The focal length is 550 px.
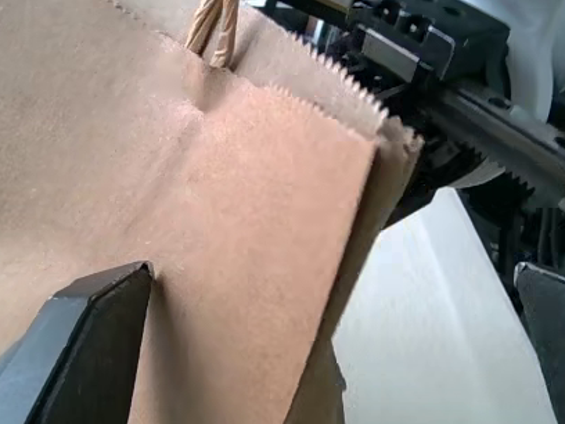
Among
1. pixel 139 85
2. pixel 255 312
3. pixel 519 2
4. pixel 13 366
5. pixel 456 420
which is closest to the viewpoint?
pixel 13 366

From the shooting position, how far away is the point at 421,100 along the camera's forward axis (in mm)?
141

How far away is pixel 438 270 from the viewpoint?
1.189 ft

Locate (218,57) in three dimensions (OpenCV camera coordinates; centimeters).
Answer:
(-1.2, -2.9, 10.5)

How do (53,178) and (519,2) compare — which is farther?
(519,2)

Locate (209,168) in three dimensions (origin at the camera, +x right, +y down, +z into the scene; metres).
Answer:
(-0.013, -0.008, 0.100)

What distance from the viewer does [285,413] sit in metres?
0.082

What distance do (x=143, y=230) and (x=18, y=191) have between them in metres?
0.028

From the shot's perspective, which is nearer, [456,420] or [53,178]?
[53,178]

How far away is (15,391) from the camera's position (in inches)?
2.43

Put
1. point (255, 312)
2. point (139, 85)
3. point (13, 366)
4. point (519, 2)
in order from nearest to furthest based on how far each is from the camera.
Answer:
point (13, 366), point (255, 312), point (139, 85), point (519, 2)

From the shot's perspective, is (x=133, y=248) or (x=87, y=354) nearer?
(x=87, y=354)

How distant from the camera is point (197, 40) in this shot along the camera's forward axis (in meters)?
0.106

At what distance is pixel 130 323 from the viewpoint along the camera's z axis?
8.4 centimetres

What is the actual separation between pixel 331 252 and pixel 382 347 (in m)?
0.214

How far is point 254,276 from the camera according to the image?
90mm

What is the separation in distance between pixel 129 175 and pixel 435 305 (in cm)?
25.9

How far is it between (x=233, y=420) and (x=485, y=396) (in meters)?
0.224

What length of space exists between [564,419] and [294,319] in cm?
4.6

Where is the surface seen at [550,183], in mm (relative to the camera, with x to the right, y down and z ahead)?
(60, -6, 121)

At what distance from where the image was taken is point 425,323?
0.309 meters

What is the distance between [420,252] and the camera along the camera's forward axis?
375mm
